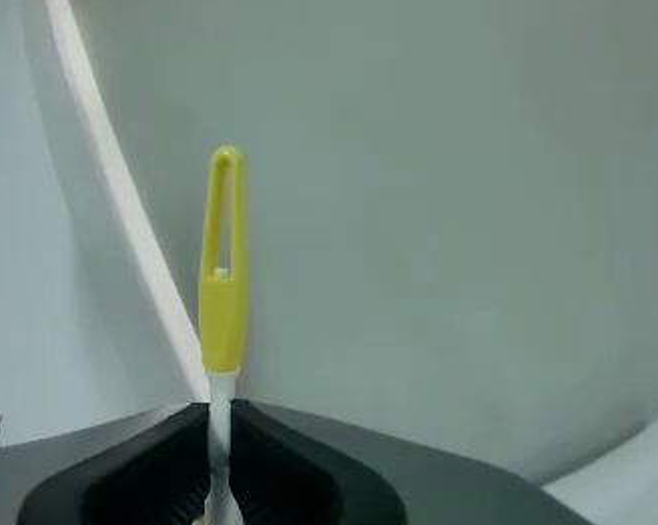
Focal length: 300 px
Of the two, the thin stem at 219,429 and point 271,133, which one is farther back?
Answer:
point 271,133
What's the distance from my viewpoint to point 358,361 (cm)? Digits only.
Answer:
48.1
Q: distance between the thin stem at 219,429 and point 420,429 (cm)? Digits only.
Answer:
47.6
How far away does point 257,311 sit from the point where this was shot (cm)? Digits only.
Answer:
50.0
